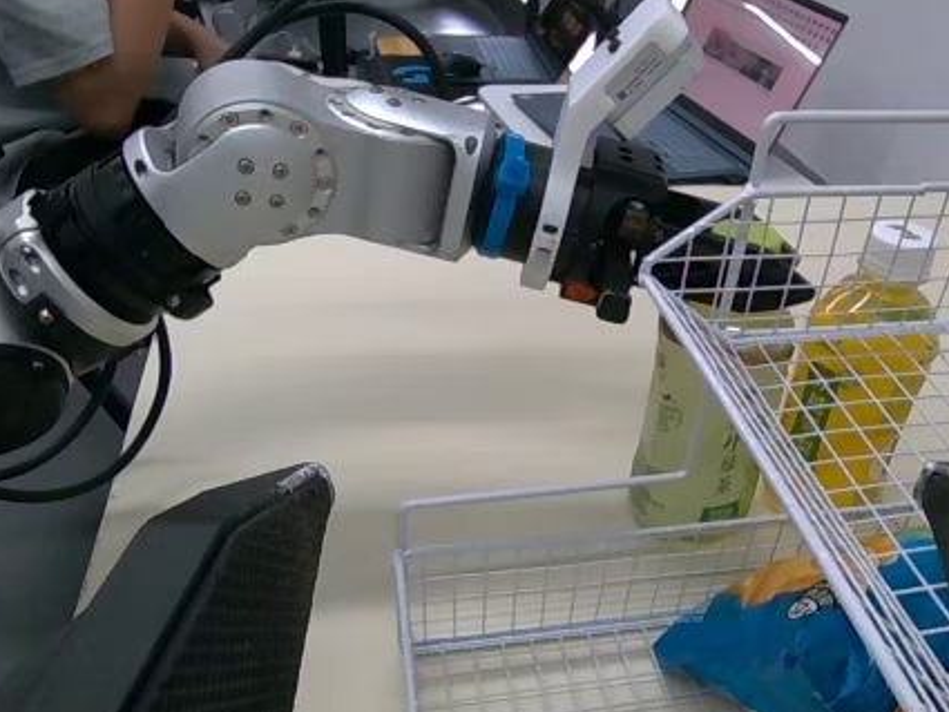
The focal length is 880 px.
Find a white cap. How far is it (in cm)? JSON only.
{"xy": [900, 244], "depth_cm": 34.9}
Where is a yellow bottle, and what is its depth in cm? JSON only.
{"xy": [856, 385], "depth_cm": 36.5}
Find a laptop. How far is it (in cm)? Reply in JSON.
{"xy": [767, 36], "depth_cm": 110.0}
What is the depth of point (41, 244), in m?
0.313
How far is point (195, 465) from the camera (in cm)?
42.4
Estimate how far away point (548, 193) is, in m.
0.322
